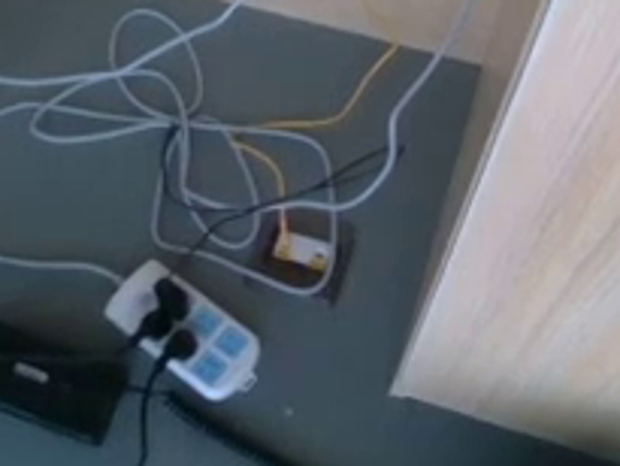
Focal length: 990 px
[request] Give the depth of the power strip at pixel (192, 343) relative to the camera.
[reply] Maybe 102.5 centimetres.
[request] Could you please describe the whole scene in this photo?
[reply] The photo looks down at a dark grey floor with tangled white, yellow and black cables running across it. A white multi-socket power strip with black plugs in it lies near a small socket box in the floor, and part of a black device shows at the lower left. A panel with a pale wood finish stands on the right.
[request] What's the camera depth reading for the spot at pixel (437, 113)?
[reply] Maybe 117.1 centimetres.
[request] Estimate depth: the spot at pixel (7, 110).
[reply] 113.4 centimetres.
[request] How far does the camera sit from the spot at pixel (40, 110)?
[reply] It's about 113.6 centimetres away.
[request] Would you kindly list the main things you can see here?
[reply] Cables, a power strip, black plugs, a floor socket box, a black device and a pale wooden panel.
